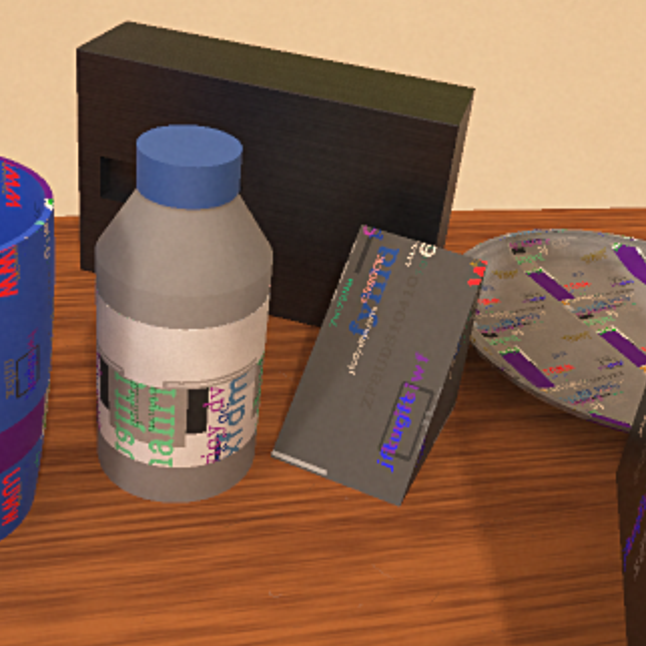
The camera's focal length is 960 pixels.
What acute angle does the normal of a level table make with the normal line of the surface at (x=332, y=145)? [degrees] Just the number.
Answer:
90
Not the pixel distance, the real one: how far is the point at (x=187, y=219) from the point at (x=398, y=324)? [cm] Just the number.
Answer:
9.9
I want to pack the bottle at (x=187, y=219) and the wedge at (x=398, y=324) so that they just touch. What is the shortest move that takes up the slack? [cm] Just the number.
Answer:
0.6
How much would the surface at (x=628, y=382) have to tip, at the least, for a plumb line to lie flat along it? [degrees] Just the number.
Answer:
90
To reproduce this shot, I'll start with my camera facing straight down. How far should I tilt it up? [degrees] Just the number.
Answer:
57
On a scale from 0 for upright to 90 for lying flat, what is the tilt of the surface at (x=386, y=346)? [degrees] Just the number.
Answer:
45
